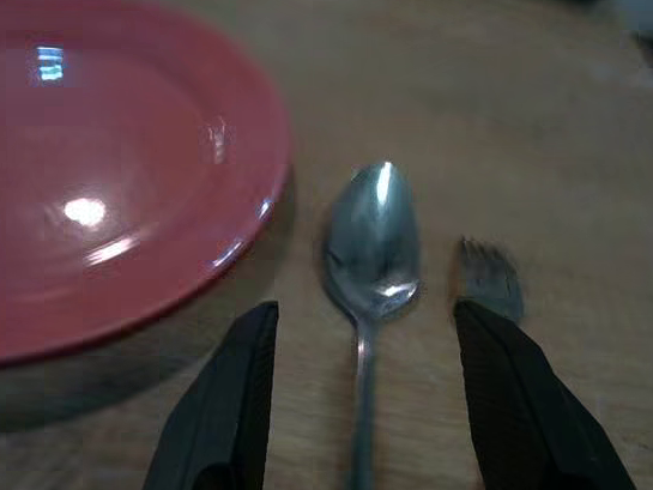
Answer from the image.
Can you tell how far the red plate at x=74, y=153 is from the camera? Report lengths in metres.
Around 0.189 metres.
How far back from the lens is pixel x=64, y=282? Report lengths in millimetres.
Around 148 millimetres.
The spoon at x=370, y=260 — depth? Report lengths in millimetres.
Around 171 millimetres.
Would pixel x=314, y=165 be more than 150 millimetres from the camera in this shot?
Yes.
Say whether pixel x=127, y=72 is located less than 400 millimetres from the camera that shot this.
Yes.
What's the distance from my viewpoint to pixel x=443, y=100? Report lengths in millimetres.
Around 269 millimetres.
